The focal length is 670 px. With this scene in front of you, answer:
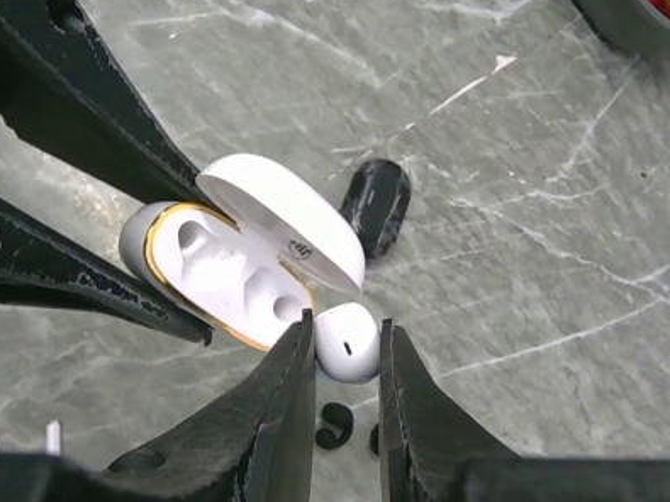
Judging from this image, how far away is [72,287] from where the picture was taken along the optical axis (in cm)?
15.1

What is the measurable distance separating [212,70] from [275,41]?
1.92 inches

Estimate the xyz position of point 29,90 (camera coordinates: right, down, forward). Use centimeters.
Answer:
(-7.0, -3.7, 15.7)

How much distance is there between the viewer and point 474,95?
486 mm

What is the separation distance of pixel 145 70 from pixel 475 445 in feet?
1.217

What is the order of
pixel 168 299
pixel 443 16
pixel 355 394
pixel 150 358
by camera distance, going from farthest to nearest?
pixel 443 16, pixel 355 394, pixel 150 358, pixel 168 299

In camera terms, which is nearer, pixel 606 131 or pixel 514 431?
pixel 514 431

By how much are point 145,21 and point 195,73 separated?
0.043 metres

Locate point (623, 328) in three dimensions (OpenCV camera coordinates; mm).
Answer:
(215, 57, 484)

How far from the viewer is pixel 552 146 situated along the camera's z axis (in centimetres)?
50.1

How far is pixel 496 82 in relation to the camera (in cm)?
49.7

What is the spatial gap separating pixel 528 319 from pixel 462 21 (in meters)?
0.228

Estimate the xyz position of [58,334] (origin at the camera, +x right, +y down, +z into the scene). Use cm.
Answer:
(-14.3, 4.4, 35.2)

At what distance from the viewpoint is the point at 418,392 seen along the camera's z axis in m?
0.101

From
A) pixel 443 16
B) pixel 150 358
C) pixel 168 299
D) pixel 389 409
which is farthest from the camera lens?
pixel 443 16

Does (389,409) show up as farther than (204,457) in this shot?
Yes

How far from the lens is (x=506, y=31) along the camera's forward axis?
512 millimetres

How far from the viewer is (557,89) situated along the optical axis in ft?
1.697

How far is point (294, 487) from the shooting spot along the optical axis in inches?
3.94

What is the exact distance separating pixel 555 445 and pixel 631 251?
0.167 metres

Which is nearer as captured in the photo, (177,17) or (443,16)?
(177,17)

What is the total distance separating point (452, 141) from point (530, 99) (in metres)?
0.085

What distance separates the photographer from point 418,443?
82mm
